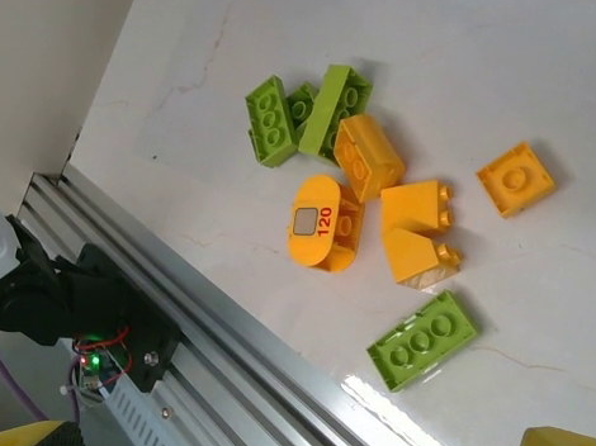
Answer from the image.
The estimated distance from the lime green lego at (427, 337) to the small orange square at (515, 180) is 4 inches.
